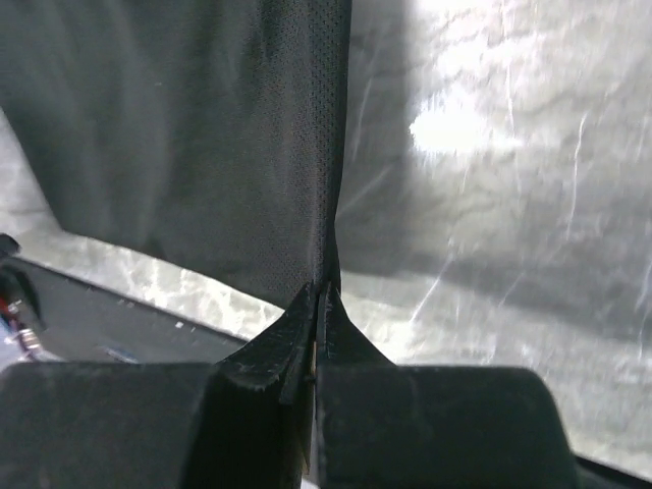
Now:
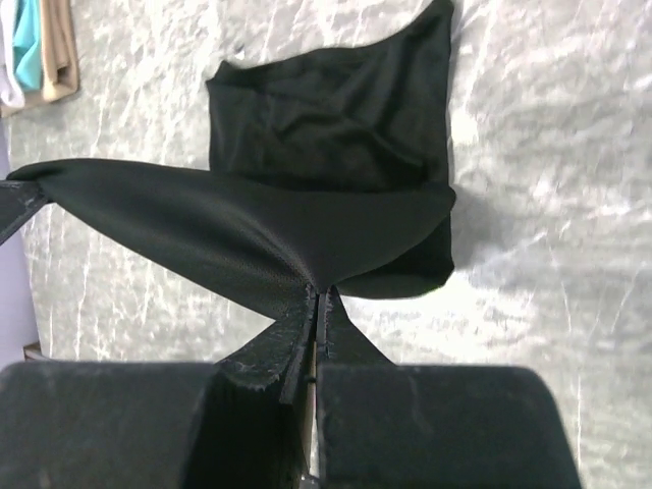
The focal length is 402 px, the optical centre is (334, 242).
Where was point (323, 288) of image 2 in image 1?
on the gripper
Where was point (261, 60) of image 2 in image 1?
out of view
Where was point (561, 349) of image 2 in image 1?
out of view
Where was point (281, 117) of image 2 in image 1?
out of view
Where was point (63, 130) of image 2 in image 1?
out of view
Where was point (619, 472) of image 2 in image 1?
out of view
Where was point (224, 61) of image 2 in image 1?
out of view
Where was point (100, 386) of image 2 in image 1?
on the gripper
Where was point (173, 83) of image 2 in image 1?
out of view
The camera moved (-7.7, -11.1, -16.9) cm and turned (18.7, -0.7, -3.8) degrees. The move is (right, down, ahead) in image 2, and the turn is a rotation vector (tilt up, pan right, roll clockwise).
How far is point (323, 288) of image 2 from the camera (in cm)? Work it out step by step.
Match in image 1: it moves with the camera, so can't triangulate
Depth by eye: about 13.3 cm
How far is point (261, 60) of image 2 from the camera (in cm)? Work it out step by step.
Match in image 1: out of view, so can't triangulate
Depth by eye: about 35.2 cm
